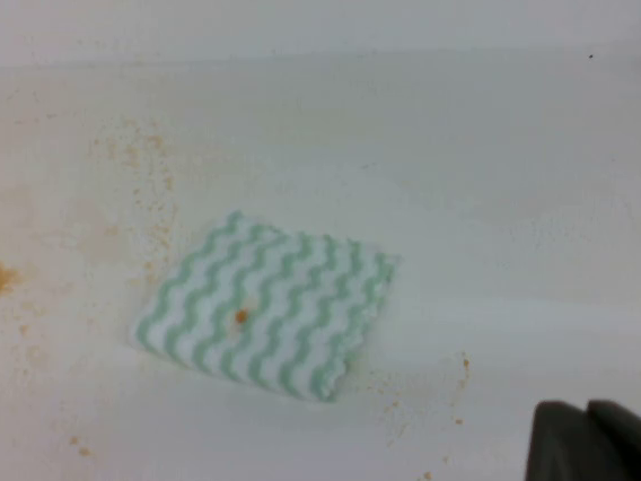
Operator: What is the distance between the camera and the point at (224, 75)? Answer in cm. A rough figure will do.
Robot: 52 centimetres
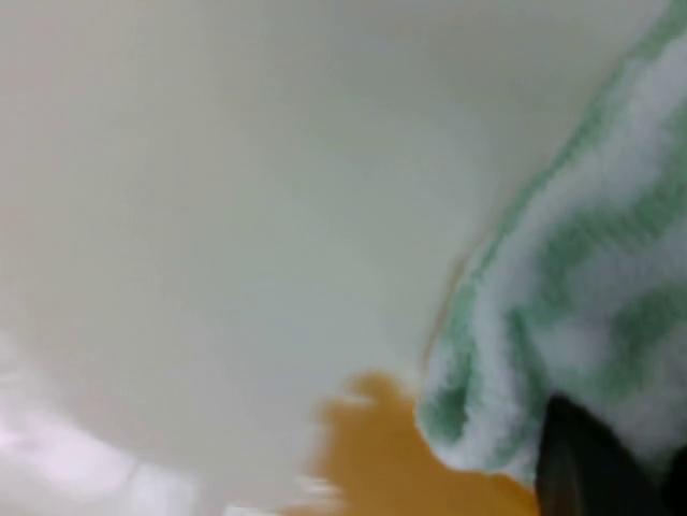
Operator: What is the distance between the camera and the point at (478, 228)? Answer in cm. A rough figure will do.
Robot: 12 centimetres
